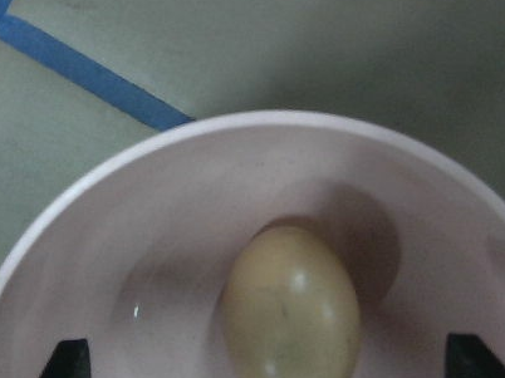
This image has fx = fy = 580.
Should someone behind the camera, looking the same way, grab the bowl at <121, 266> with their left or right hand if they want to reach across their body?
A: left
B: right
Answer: B: right
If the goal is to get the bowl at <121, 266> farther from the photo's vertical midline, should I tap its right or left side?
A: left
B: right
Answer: B: right
